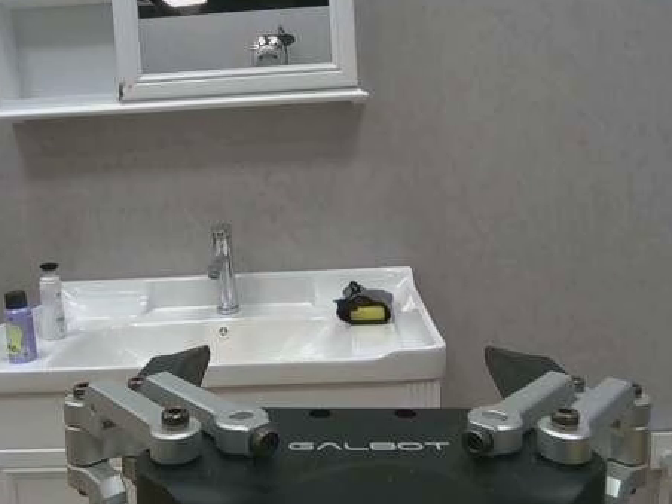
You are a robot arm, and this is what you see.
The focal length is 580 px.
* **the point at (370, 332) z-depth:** 1.09 meters
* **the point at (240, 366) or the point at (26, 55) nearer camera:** the point at (240, 366)
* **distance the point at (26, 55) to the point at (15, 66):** 0.04 meters
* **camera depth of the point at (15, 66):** 1.22 meters
